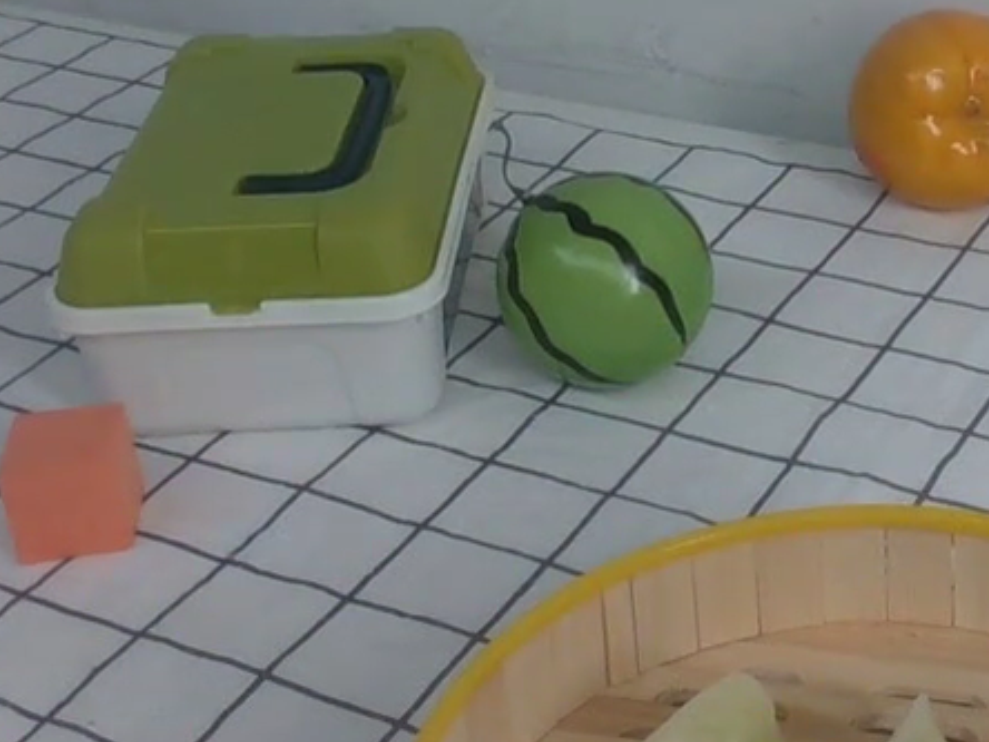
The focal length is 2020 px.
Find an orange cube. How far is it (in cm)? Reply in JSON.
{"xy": [74, 486], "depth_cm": 67.9}
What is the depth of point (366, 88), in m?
0.77
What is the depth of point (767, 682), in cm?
54.5
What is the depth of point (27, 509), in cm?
67.7
